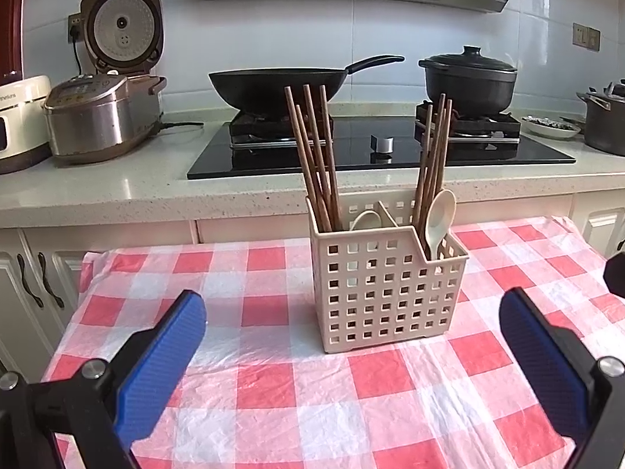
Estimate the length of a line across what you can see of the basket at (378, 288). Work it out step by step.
Actual span ~ 16.1 cm
Edge pixels: (382, 192), (398, 341)
Span in the image = sqrt((398 - 382)**2 + (341 - 192)**2) = 150 px
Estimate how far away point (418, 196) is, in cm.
37.7
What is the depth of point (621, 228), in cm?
76.7
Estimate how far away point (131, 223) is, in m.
0.496
